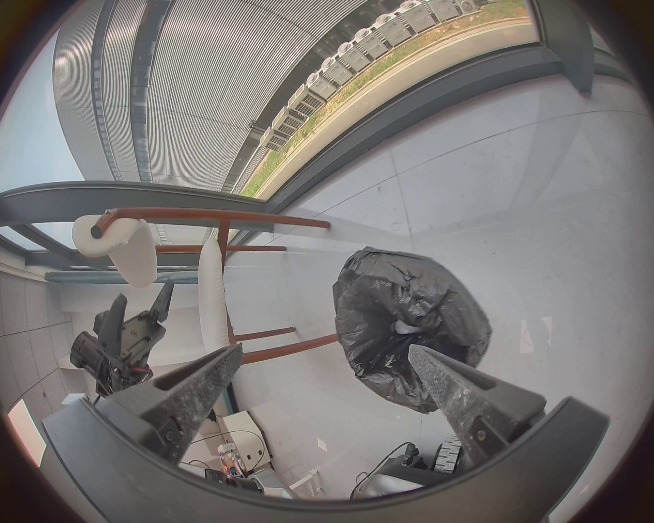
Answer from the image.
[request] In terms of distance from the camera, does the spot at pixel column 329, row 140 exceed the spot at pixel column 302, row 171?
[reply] No
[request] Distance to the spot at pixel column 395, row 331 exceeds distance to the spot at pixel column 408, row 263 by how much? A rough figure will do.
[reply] 13 cm
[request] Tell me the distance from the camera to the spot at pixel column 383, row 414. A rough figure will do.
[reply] 48 cm
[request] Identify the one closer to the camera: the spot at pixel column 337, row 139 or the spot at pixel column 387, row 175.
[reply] The spot at pixel column 387, row 175
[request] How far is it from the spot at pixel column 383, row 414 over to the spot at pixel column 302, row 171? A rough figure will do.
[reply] 100 cm
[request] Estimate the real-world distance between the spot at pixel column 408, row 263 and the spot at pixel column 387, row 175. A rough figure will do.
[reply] 38 cm
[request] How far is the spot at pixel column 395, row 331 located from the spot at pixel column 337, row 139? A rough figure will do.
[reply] 64 cm
